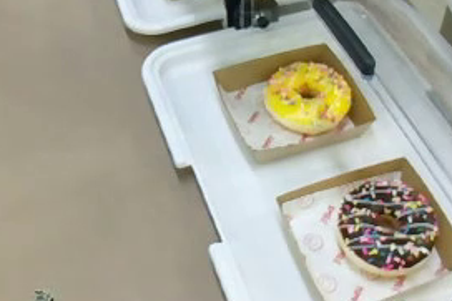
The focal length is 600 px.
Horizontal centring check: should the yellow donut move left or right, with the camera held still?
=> left
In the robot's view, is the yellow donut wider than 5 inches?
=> no
